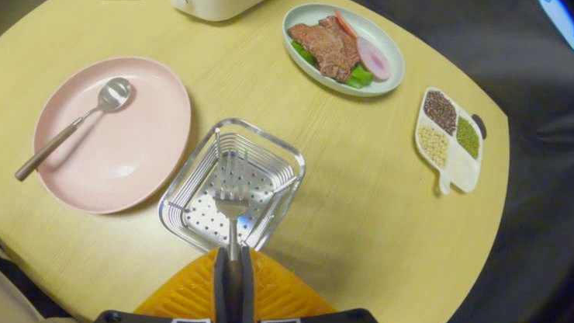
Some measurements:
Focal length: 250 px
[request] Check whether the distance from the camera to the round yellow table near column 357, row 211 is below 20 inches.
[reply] Yes.
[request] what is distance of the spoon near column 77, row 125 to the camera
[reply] 9.4 inches.
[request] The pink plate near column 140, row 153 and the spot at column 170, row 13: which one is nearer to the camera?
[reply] The pink plate near column 140, row 153.
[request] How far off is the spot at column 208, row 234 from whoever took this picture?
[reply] 10.0 inches.
